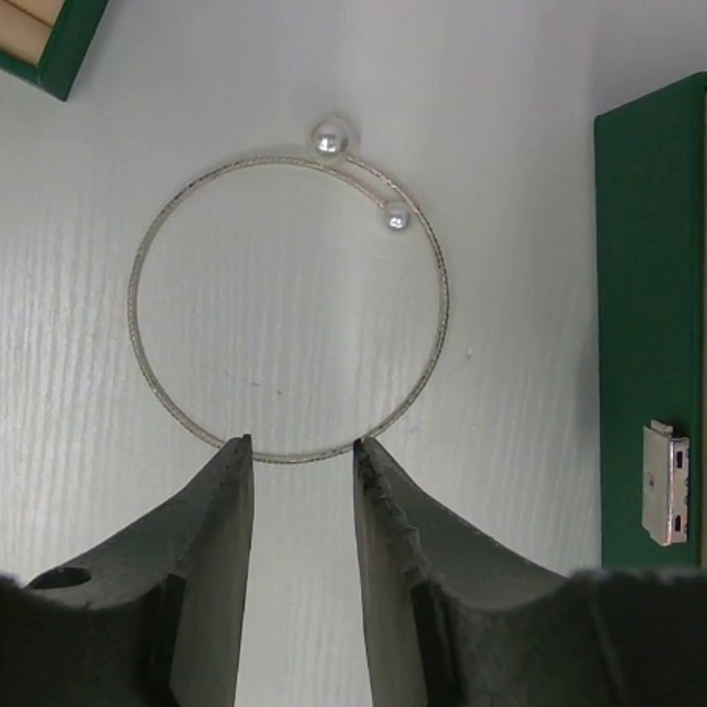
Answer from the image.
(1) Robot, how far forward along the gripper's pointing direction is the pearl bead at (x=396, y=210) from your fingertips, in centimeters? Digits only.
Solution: 10.8
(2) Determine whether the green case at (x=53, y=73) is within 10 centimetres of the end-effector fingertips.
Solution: No
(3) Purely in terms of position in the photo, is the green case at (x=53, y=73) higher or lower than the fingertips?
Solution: Higher
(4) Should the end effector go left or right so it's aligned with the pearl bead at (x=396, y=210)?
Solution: right
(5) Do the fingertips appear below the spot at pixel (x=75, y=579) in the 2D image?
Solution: No
